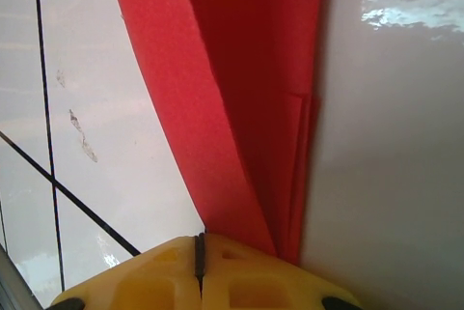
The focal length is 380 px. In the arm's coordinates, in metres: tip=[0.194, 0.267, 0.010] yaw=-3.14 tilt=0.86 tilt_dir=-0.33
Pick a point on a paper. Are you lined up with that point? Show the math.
Paper: at (242, 26)
Where the gripper would land if lowered straight down: (215, 250)
Offset right in the image ≈ 0.017 m
Offset up in the image ≈ 0.054 m
Image right, in the arm's axes = (cos(yaw), sin(yaw)) = (cos(-3.14), sin(-3.14)) = (-1.000, -0.002)
Image up, in the arm's axes = (-sin(yaw), cos(yaw)) = (0.002, -1.000)
Move = offset right · image right + offset up · image up = 0.017 · (-1.000, -0.002) + 0.054 · (0.002, -1.000) = (-0.017, -0.054) m
New position = tip + move = (0.194, 0.267) + (-0.017, -0.054) = (0.177, 0.213) m
Distance to move = √((-0.017)² + (-0.054)²) = 0.057 m
Lined up (within 0.02 m)? 0.057 ≥ 0.02, so no
